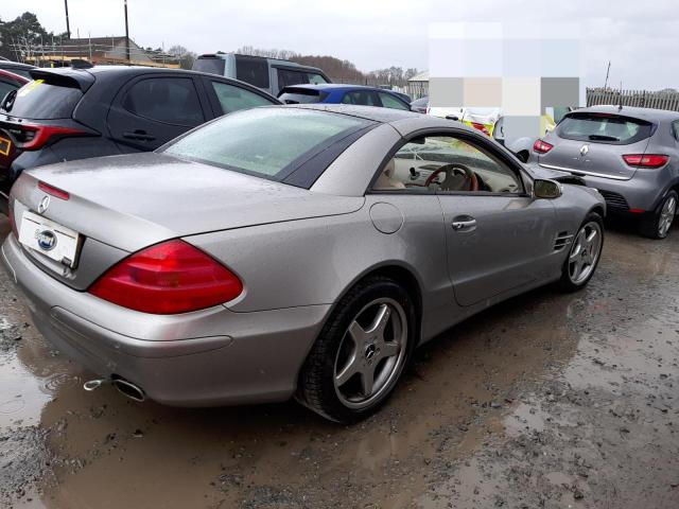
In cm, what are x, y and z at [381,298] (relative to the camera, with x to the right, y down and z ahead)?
(19, 20, 255)

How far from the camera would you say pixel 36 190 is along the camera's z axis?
2.46 m

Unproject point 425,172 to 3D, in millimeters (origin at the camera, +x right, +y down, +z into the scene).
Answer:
(522, -496, 3418)

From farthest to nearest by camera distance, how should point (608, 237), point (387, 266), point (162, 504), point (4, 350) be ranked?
point (608, 237) → point (4, 350) → point (387, 266) → point (162, 504)

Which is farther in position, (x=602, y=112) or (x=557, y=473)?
(x=602, y=112)

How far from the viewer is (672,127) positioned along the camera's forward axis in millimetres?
6551

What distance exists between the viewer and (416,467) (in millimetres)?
2365

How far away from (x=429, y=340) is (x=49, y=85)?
3593mm

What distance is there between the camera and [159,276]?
1.92 metres

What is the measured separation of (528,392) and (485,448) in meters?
0.63

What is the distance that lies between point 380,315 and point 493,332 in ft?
4.78

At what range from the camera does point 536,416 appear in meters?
2.80

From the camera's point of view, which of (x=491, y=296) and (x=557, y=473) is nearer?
(x=557, y=473)

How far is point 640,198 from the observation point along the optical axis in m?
6.25

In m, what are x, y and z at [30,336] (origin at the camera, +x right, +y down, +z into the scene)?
(-1.83, 0.49, 3.35)

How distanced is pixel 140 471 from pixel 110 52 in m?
50.4

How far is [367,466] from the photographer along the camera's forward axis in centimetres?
236

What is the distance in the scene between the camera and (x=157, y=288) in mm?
1930

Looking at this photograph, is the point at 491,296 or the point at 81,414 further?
the point at 491,296

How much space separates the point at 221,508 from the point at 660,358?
2860 mm

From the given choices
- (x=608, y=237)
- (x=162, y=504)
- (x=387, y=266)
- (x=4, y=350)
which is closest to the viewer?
(x=162, y=504)

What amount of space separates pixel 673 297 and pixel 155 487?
4.35m

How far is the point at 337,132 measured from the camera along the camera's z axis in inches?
111
